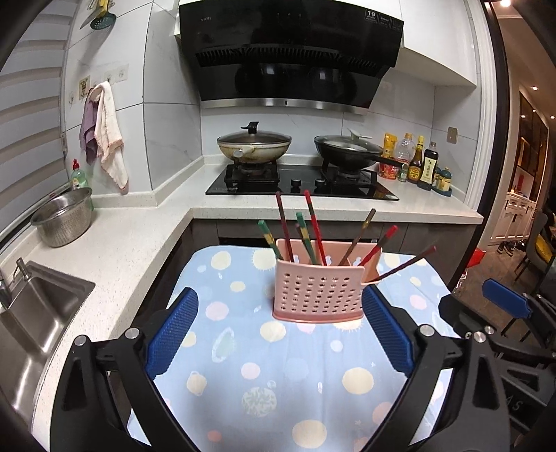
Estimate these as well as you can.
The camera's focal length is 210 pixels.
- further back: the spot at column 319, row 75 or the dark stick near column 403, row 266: The spot at column 319, row 75
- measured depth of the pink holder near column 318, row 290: 32.9 cm
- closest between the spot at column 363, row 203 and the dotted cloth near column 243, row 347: The dotted cloth near column 243, row 347
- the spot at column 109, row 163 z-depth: 54.0 cm
